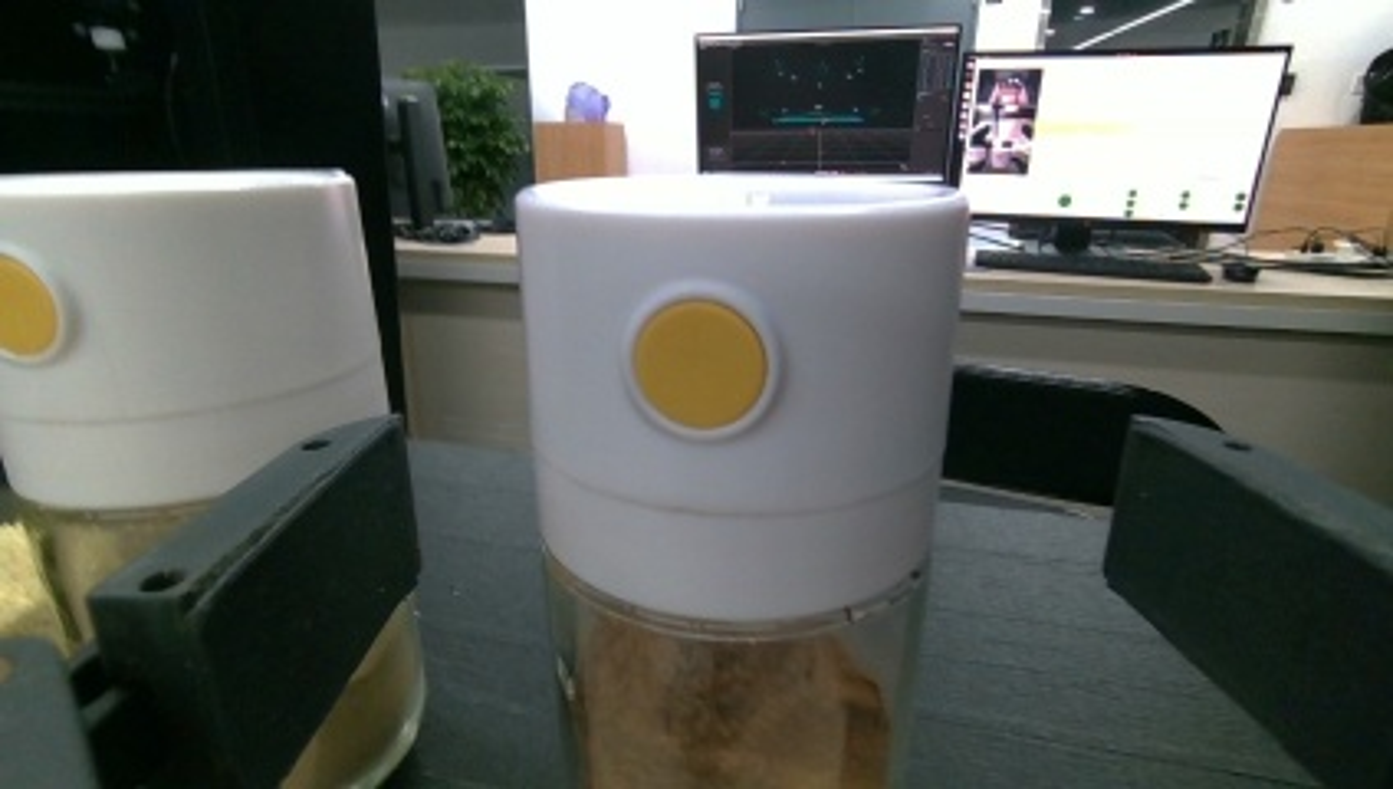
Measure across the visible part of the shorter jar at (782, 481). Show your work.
Real span ≈ 5.1 cm
Opposite edges: (537, 481), (934, 481)
Span in pixels = 934 − 537 = 397 px
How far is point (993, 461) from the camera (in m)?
0.83
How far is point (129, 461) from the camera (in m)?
0.11
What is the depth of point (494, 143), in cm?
423.4
